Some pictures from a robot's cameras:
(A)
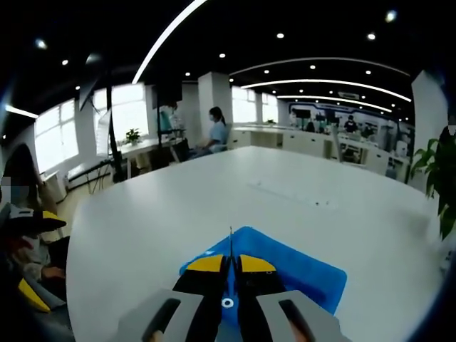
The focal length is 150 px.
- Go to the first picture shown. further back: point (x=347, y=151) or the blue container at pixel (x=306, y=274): point (x=347, y=151)
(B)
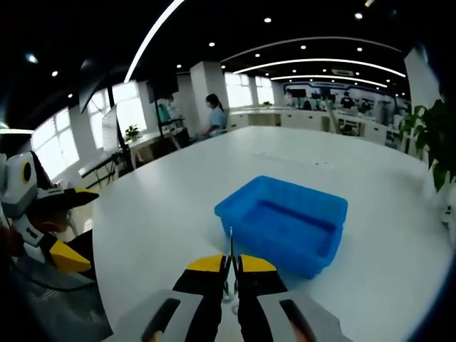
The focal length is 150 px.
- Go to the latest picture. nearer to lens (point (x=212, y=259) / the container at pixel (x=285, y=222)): point (x=212, y=259)
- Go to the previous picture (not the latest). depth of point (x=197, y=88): 384.4cm
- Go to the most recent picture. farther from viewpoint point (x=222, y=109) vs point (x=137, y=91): point (x=137, y=91)
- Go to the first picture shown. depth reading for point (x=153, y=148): 179.5cm
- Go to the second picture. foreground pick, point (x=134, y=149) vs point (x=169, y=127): point (x=134, y=149)
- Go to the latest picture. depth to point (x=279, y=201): 26.0cm
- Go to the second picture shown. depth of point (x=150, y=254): 20.6cm
